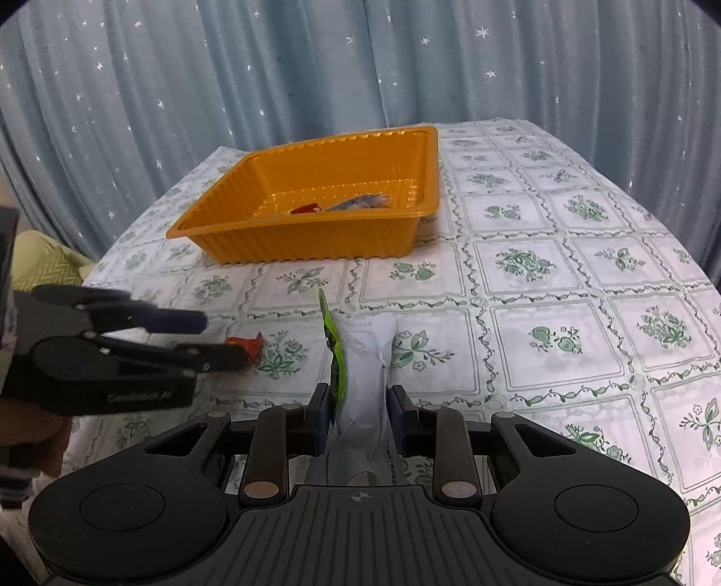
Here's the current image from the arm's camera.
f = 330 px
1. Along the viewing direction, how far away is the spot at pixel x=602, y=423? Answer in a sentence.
Seen from the camera, the spot at pixel x=602, y=423 lies at a depth of 150 mm.
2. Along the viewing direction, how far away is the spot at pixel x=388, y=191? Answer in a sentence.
Seen from the camera, the spot at pixel x=388, y=191 lies at a depth of 394 mm.
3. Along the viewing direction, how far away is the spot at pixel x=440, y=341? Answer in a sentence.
Seen from the camera, the spot at pixel x=440, y=341 lies at a depth of 224 mm.
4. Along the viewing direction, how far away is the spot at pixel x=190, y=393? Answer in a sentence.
Seen from the camera, the spot at pixel x=190, y=393 lies at a depth of 150 mm.
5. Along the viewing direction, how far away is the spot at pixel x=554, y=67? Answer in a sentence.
Seen from the camera, the spot at pixel x=554, y=67 lies at a depth of 558 mm.
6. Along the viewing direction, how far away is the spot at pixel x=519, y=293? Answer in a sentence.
Seen from the camera, the spot at pixel x=519, y=293 lies at a depth of 240 mm.
